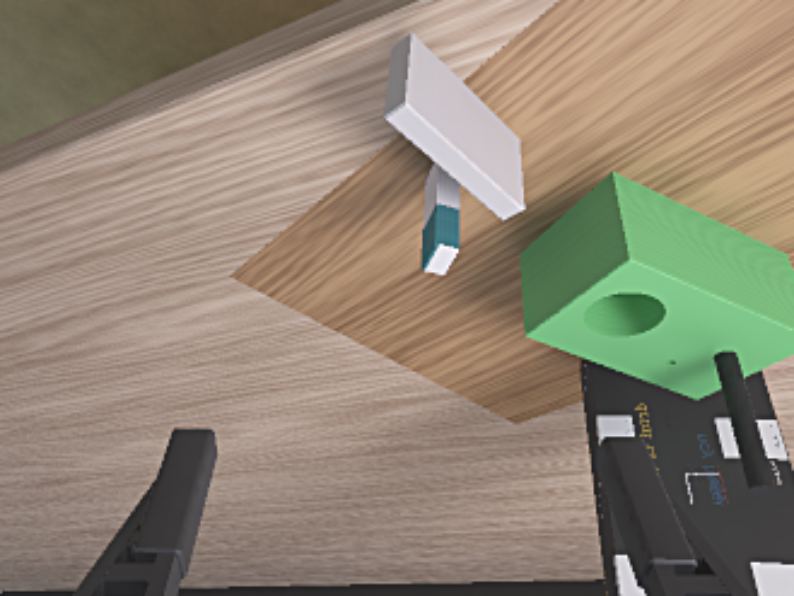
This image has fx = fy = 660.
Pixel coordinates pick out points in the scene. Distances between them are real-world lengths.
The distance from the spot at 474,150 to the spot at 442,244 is 4.0 cm.
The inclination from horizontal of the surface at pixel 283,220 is 1°.
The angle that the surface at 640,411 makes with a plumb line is 0°.
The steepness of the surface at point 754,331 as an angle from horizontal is 0°.
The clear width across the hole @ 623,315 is 3.5 cm.
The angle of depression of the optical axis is 35°.
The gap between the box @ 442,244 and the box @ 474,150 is 1.7 cm.
